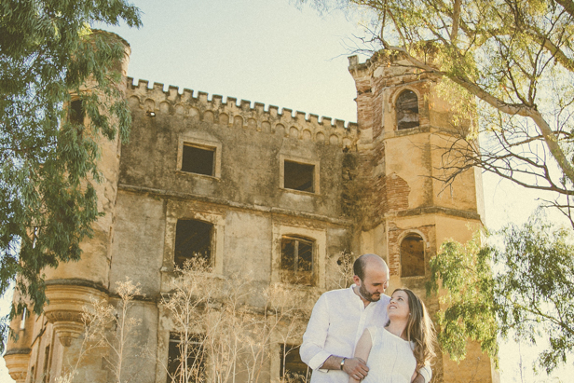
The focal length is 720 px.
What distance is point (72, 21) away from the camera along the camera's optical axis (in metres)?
12.0

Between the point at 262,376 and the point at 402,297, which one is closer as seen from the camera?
the point at 402,297

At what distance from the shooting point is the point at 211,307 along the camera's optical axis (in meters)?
17.8

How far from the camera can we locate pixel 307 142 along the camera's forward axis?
21.7m

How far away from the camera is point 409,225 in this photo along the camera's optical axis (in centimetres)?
1942

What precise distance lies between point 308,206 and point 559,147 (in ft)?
30.0

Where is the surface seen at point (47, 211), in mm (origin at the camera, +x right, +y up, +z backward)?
(-4309, -353, -12835)

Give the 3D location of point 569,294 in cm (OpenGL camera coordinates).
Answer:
(480, -174, -1247)

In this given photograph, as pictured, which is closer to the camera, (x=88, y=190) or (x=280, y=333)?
(x=88, y=190)

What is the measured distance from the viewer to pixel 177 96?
809 inches

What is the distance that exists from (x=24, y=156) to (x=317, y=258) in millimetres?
9909

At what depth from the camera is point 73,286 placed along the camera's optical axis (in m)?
16.2

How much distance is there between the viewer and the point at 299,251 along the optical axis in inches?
803

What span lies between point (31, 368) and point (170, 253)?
5560 millimetres

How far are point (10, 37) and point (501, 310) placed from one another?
32.4ft

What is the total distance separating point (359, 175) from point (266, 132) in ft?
9.89

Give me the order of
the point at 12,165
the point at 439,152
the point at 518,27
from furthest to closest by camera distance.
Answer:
the point at 439,152, the point at 518,27, the point at 12,165

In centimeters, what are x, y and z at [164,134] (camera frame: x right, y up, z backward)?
(-341, 158, -1994)

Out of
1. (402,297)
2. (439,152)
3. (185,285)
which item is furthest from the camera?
(439,152)

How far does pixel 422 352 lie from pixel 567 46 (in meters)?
10.7

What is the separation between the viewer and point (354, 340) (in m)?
4.46

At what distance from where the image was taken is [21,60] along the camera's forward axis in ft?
39.1
